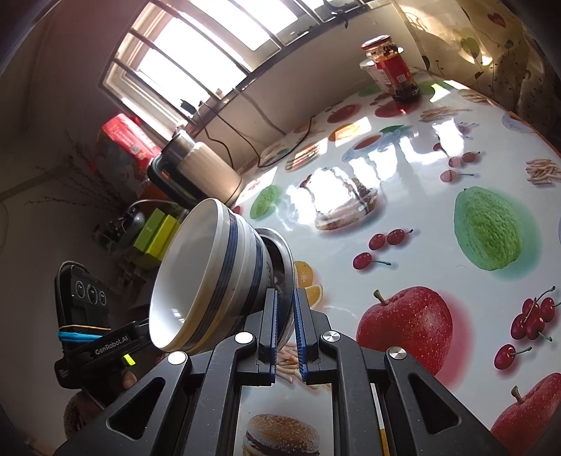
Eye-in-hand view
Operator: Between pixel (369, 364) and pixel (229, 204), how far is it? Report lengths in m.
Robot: Around 0.534 meters.
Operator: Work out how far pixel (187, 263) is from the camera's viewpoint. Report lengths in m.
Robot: 0.177 meters, roughly.
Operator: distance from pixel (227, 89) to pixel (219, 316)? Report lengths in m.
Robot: Estimated: 0.726 meters.
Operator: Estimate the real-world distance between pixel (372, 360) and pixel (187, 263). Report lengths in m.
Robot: The distance is about 0.163 meters.
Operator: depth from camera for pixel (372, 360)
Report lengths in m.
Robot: Maybe 0.066 meters.
